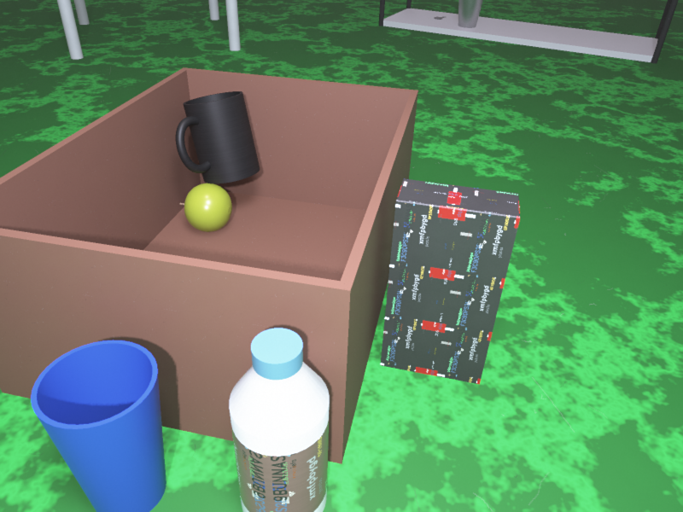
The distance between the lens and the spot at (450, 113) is 1091 mm.
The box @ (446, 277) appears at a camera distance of 446 mm.
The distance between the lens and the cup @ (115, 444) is 331 mm.
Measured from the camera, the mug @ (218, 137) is 648 mm away.
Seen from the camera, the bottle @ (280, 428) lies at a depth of 322 mm.
